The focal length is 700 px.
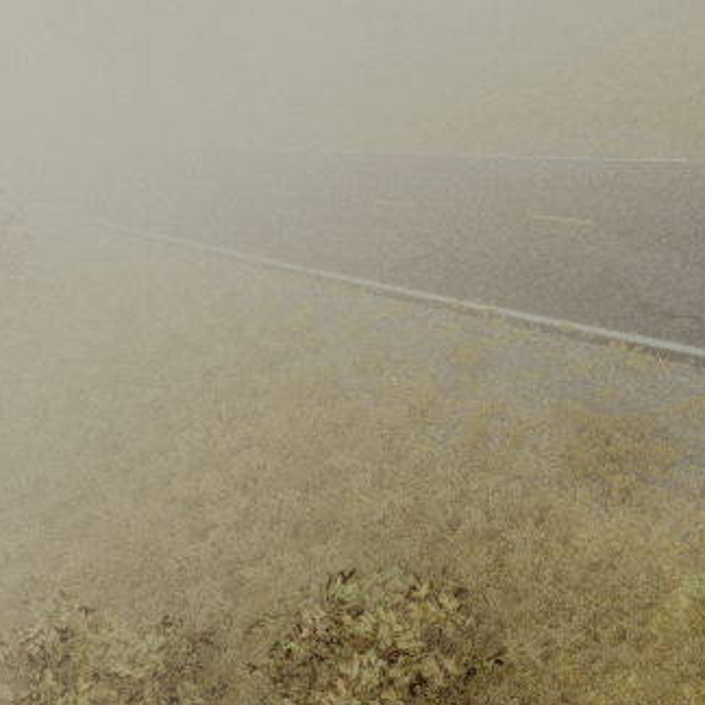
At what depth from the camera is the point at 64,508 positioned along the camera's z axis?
14407mm

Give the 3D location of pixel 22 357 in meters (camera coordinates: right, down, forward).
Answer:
(-9.30, 0.10, 20.79)

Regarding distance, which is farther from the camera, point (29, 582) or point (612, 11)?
point (612, 11)

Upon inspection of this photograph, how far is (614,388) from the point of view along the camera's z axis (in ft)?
38.5

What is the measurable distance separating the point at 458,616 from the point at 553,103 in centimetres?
2025

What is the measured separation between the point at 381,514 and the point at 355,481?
1.18m

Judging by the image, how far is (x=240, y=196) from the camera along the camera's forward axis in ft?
85.8

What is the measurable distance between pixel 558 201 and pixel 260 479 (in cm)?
1029

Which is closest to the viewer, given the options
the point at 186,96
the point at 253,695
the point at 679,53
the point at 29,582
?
the point at 253,695

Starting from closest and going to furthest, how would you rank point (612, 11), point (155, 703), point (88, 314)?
1. point (155, 703)
2. point (88, 314)
3. point (612, 11)

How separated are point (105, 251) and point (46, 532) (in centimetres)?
1415

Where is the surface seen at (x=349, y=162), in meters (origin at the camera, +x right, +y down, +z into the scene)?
(-0.03, -7.08, 25.60)

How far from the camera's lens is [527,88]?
25795mm

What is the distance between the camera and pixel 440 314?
15471 mm

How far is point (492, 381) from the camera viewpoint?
13026 mm

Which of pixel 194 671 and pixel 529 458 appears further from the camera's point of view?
pixel 529 458

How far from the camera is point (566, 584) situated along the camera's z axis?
902 cm

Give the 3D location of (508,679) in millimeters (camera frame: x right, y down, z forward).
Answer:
(1914, 3949, 8429)

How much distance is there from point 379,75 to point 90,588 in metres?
29.9

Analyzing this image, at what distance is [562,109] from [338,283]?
10466 mm

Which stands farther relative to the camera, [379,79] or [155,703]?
[379,79]

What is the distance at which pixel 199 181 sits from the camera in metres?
29.6
